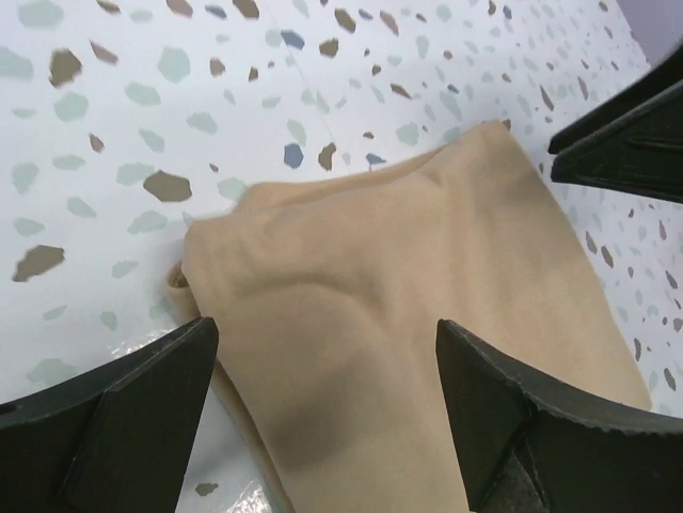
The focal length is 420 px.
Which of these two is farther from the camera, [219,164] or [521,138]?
[521,138]

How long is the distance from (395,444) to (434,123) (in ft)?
0.713

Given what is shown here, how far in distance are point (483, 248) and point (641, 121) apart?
0.334 feet

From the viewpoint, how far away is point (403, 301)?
20.8 cm

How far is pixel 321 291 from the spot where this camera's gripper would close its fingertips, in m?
0.039

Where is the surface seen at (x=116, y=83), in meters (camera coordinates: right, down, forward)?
(-0.112, -0.085, 0.199)

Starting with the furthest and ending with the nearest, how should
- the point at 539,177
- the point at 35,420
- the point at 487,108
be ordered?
the point at 487,108
the point at 539,177
the point at 35,420

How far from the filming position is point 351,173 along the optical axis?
0.828 feet

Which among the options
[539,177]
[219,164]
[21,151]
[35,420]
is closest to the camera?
[35,420]

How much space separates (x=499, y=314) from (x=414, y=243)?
0.079 meters

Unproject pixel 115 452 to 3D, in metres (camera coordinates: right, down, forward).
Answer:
(-0.047, 0.038, 0.082)

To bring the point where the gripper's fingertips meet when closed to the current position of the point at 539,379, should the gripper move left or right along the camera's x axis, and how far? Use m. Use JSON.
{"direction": "right", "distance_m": 0.050}

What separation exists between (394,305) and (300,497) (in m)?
0.094

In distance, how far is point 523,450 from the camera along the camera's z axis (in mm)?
78

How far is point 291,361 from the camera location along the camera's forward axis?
0.177 metres

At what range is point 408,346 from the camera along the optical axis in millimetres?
204

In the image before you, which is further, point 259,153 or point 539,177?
point 539,177

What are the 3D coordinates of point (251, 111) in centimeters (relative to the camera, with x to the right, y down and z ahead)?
(-5.4, -8.2, 23.1)

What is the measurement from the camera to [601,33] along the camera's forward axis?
0.477 m

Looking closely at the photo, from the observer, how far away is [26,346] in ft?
0.515

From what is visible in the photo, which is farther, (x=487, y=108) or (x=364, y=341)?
(x=487, y=108)

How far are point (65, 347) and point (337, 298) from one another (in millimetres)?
112

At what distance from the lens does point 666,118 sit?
0.186 meters

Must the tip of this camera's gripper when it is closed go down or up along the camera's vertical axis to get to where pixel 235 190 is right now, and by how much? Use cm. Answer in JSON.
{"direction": "up", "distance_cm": 6.0}

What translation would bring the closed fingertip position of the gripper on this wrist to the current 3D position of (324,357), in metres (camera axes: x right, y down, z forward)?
(-0.002, 0.018, 0.033)

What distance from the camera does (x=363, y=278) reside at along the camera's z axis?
0.195m

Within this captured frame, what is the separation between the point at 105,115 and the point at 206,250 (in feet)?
0.288
